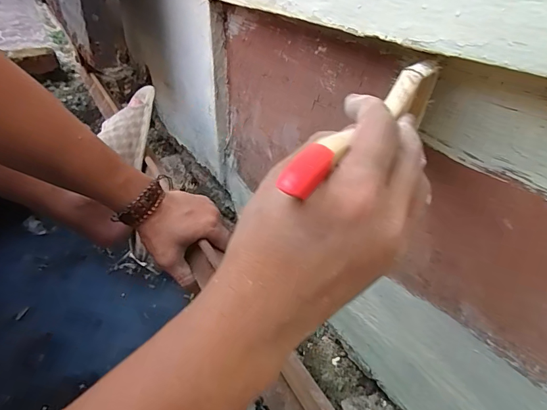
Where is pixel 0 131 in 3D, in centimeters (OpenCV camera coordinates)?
(-22.4, -6.1, 33.3)

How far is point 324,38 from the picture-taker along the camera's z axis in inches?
14.61

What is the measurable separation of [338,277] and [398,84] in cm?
12.6

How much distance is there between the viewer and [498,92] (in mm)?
236

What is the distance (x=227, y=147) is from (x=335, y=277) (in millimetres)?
508

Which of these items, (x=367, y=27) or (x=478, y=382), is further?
(x=478, y=382)

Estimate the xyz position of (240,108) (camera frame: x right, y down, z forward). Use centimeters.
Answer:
(-4.7, -14.5, 57.9)

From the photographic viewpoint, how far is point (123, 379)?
162 mm

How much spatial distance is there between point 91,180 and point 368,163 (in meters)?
0.306

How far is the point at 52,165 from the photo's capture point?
14.38 inches

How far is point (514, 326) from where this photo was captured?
271 mm

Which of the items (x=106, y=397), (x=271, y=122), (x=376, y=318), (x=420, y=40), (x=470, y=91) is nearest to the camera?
(x=106, y=397)

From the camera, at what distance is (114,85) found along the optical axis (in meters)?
1.035

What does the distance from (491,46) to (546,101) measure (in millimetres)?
53

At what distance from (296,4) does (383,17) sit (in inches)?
4.30

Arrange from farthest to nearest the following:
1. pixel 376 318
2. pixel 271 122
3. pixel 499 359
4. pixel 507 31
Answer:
pixel 271 122, pixel 376 318, pixel 499 359, pixel 507 31

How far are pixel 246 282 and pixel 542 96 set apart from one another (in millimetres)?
196

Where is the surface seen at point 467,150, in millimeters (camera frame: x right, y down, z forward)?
(137, -38, 266)

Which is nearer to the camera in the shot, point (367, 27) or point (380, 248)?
point (380, 248)

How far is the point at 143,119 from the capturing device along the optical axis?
0.592 metres

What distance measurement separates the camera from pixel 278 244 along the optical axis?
0.167 metres

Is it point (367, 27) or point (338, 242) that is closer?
point (338, 242)

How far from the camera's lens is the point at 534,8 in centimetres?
17.0
